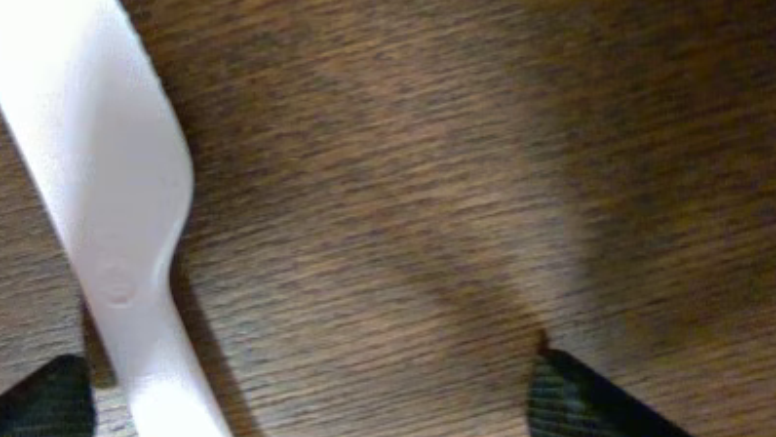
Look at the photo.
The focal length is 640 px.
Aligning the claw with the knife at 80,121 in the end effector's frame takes 32 millimetres left and 39 millimetres up.
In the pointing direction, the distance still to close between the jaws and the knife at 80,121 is 11 millimetres.
